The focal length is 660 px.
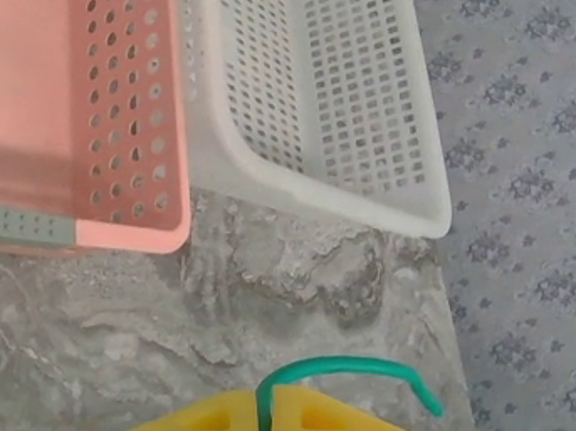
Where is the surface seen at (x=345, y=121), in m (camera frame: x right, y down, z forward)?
(0.048, -0.080, 0.557)

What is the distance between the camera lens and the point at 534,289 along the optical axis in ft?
2.427

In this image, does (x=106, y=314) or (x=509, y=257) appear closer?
(x=106, y=314)

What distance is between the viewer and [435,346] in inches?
26.35

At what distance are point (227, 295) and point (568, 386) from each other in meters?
0.447

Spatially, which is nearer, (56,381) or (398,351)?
(56,381)

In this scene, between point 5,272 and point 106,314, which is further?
point 106,314

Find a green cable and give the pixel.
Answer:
(363, 366)

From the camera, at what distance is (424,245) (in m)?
0.710

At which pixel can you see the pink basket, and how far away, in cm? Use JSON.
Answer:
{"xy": [126, 29], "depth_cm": 35.4}

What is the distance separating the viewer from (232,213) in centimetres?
46.9

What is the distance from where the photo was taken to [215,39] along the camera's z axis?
32.4 centimetres

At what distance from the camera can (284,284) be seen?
49.6cm

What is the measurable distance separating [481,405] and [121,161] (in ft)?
1.889

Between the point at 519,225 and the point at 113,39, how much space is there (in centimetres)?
54.2

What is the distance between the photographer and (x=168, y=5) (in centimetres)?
33.7

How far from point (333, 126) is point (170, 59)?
0.818 feet

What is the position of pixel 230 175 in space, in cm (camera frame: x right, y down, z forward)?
(-3.1, -2.2, 36.0)

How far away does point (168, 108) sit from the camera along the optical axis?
32.5 centimetres
